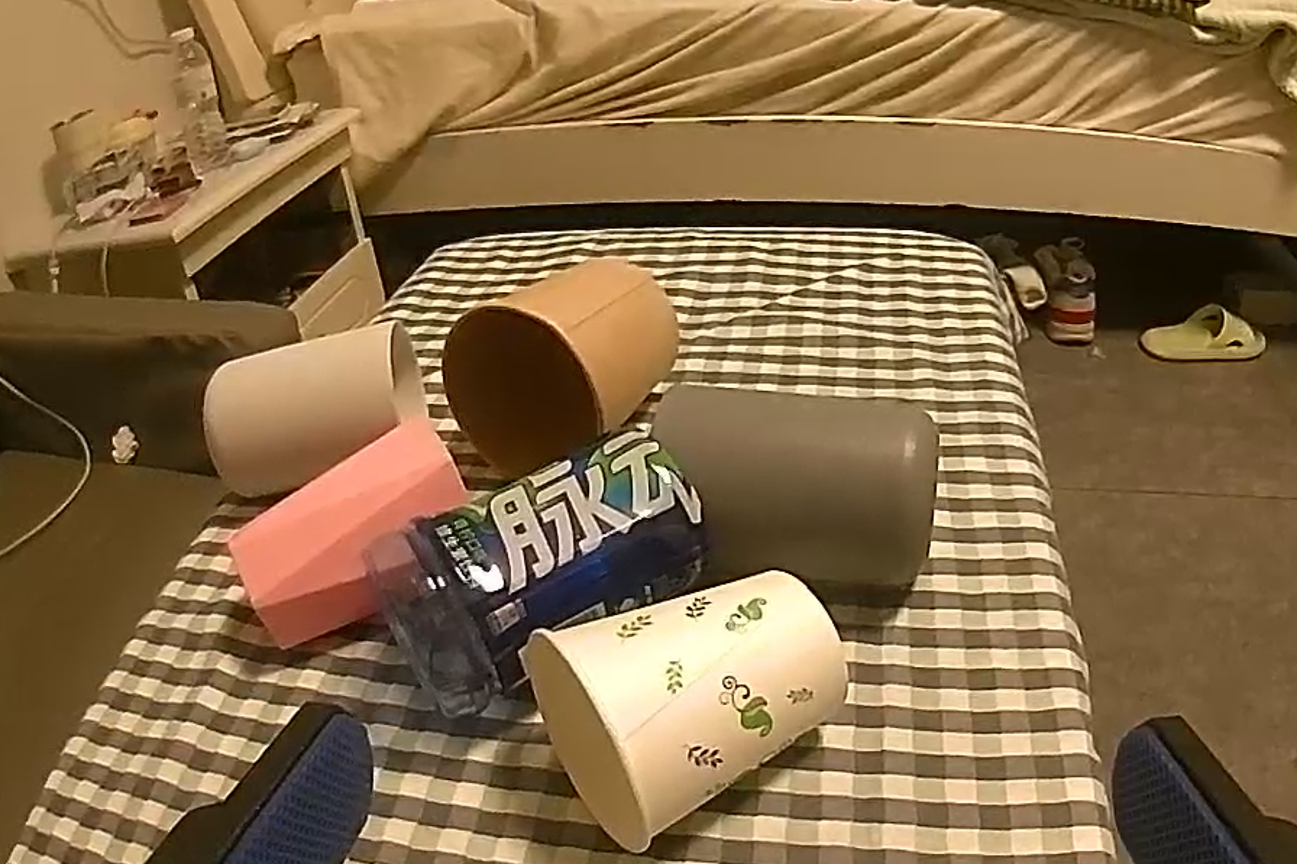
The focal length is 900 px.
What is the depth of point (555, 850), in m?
0.255
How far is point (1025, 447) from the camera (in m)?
0.405
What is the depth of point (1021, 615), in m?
0.322
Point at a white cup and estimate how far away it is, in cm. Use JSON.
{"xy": [662, 702], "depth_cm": 23.0}
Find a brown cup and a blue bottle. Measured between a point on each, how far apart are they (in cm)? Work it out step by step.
Brown cup: pixel (542, 369), depth ~ 41.9 cm
Blue bottle: pixel (598, 533), depth ~ 28.8 cm
Gap in the image plane ~ 8.3 cm
Depth gap = 41.9 - 28.8 = 13.1 cm
Straight-line distance = sqrt(gap in the image plane**2 + depth gap**2) = sqrt(8.3**2 + 13.1**2) = 15.5 cm
